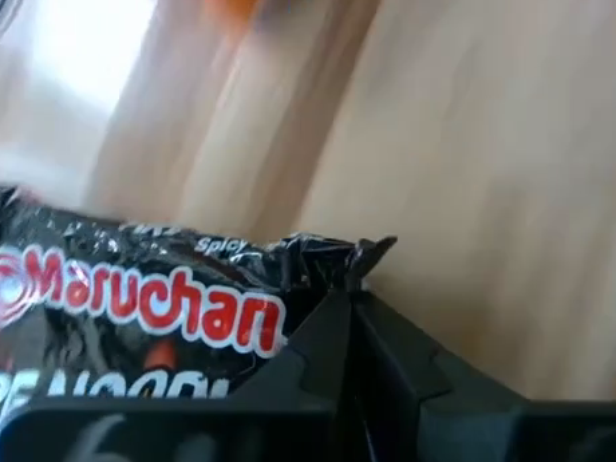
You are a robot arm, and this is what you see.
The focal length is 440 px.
farther target (pixel (123, 407), pixel (320, 139)) = pixel (320, 139)
estimated depth of pixel (540, 85) (millimetres) = 107
depth at pixel (588, 241) (millimetres) = 98
